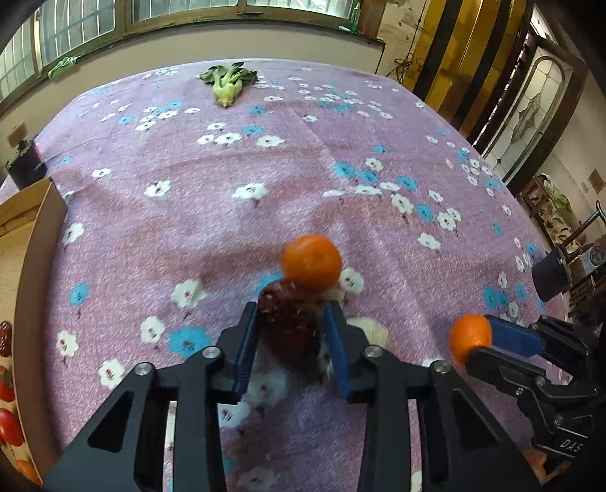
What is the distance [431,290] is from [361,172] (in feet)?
0.422

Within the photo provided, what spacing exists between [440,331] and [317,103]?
324 mm

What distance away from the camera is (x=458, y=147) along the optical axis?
32.0 centimetres

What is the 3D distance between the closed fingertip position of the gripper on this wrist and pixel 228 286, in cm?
3.9

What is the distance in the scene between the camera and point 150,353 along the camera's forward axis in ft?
0.339

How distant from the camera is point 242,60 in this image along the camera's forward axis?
403 millimetres

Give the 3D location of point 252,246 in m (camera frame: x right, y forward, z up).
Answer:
(-0.025, 0.147, 0.001)

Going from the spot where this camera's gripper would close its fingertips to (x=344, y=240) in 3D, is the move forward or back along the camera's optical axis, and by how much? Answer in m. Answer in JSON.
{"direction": "forward", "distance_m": 0.030}

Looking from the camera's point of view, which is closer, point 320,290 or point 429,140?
point 320,290

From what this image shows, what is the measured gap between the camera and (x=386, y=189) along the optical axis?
0.667ft

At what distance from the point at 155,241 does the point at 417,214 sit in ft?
0.719

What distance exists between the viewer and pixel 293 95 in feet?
0.997

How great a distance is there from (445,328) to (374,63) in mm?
1444

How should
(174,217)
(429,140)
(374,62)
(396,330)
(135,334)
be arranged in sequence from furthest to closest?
(374,62) → (429,140) → (174,217) → (396,330) → (135,334)

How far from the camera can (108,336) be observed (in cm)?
10.2

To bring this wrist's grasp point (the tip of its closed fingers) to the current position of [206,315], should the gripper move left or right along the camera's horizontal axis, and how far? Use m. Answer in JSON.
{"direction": "left", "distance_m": 0.048}

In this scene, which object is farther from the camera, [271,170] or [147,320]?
[271,170]

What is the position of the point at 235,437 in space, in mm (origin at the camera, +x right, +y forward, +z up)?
(-29, 87, -96)

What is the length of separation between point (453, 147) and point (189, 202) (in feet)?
1.376

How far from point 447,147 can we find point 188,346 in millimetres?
440

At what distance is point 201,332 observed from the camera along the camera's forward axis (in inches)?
4.58

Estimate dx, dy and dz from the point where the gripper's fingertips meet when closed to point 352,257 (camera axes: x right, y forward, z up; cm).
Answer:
(4.1, 2.4, 2.8)

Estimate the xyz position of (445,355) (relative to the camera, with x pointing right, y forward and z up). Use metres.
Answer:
(0.108, 0.125, -0.075)

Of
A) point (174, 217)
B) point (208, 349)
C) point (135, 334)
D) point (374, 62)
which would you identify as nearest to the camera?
point (208, 349)

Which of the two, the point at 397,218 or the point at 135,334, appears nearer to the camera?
the point at 135,334

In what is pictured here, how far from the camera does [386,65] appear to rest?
0.975 m

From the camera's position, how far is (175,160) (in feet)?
0.615
